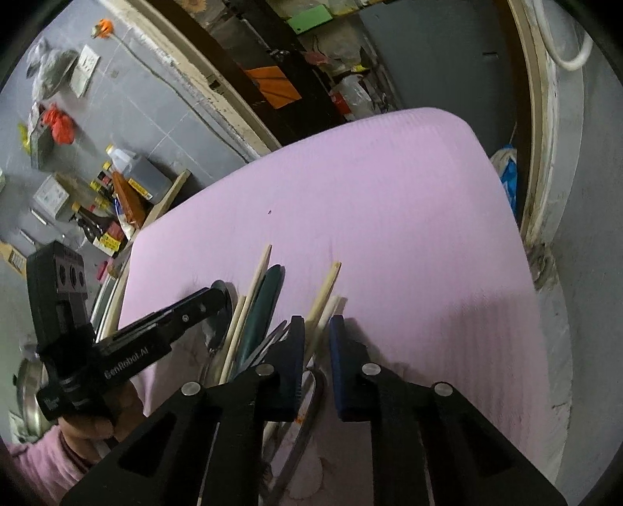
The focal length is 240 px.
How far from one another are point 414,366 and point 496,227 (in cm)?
7.7

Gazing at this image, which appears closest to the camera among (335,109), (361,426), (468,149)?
(361,426)

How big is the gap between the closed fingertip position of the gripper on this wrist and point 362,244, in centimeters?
5.5

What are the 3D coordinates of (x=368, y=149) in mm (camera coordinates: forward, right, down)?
(165, 42, -86)

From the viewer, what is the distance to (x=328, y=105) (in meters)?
1.088

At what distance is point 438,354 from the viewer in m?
0.086

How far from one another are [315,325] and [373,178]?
102 millimetres

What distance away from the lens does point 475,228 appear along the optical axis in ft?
0.321

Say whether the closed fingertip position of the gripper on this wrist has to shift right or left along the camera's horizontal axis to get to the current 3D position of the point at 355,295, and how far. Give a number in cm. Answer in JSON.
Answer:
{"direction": "right", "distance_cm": 2.1}

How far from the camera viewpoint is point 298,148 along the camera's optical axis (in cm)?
21.0

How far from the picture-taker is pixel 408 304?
0.105 metres

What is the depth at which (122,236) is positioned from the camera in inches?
25.17

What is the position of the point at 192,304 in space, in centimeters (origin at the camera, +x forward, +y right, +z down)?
(13.5, -7.6, 2.6)

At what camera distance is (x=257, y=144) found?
52.8 cm

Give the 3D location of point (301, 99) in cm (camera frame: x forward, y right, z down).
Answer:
(105.3, -6.4, -86.7)

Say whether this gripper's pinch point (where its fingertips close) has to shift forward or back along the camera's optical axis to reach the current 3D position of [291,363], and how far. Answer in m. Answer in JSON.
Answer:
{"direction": "back", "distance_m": 0.043}

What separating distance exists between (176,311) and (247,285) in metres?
0.061

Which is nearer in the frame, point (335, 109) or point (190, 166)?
point (190, 166)

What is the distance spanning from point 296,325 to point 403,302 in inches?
2.06

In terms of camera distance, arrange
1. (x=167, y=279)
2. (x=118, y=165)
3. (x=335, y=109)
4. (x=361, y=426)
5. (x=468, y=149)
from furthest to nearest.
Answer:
(x=335, y=109) → (x=118, y=165) → (x=167, y=279) → (x=468, y=149) → (x=361, y=426)

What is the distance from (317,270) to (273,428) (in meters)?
0.099

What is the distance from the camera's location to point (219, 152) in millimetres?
542

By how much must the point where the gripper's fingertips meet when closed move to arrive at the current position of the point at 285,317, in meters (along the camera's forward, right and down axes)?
(0.015, -0.018, -0.003)

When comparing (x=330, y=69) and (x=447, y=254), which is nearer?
(x=447, y=254)

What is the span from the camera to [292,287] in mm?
152

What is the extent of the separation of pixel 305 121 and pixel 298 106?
96 mm
